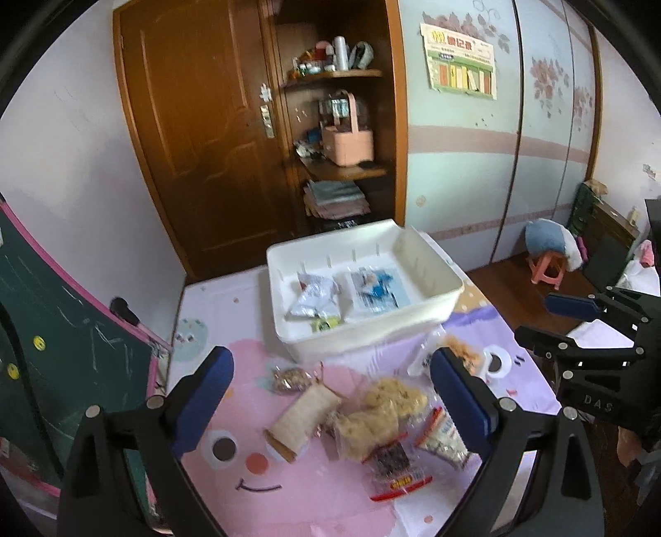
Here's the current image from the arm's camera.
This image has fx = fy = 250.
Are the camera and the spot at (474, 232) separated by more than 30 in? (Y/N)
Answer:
Y.
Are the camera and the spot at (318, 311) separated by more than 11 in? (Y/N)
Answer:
Y.
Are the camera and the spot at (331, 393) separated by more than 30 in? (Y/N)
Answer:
N.
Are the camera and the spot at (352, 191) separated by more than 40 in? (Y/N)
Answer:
Y.
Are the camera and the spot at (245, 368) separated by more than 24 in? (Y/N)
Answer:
N.
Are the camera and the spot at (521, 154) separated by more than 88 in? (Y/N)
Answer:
N.
